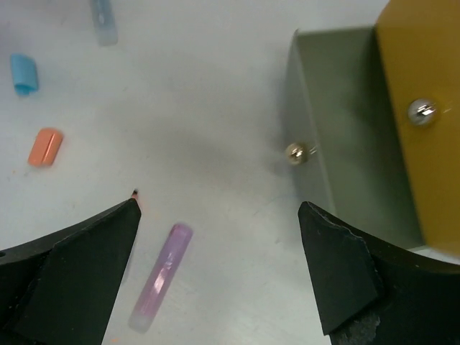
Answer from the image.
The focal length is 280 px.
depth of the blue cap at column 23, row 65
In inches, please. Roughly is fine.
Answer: 13
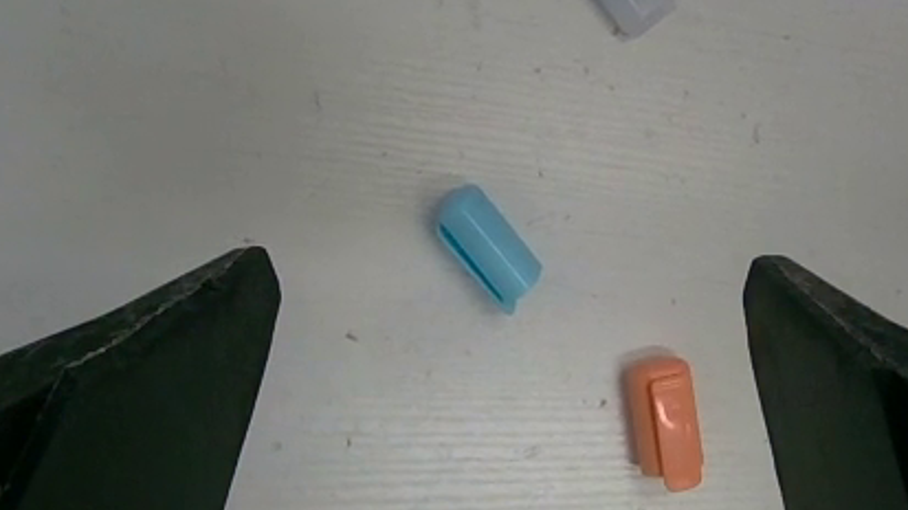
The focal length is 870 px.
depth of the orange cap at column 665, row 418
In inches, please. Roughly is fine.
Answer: 12
